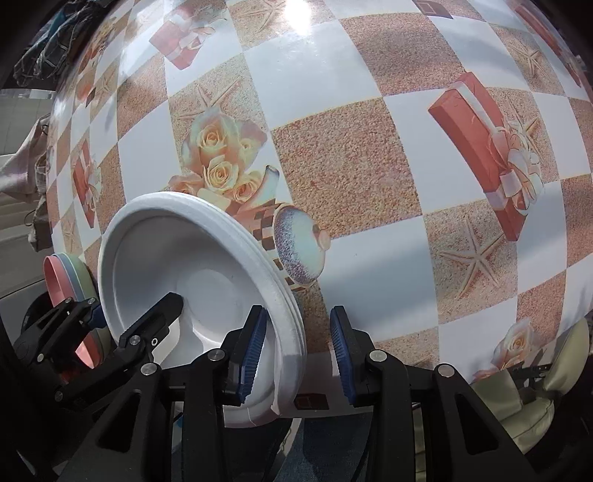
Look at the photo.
What's the range from the camera to point (283, 234)? 11.8 centimeters
Estimate the camera's range to point (210, 248). 12.3 centimeters
quick check: point (269, 227) or point (236, 396) closer to cam? point (236, 396)
Between point (422, 205) and point (131, 199), which is nearer the lens? point (422, 205)
Distance between point (236, 396) and point (269, 227) please 8.3 centimeters
how far is point (283, 234) from point (210, 248) in real life 4.3 centimeters
For this image, is point (449, 101) less than 7 centimeters away from the camera? Yes or no? no
If you stretched a string from point (131, 199) straight to point (449, 101), how long would it be? 21.6 centimeters
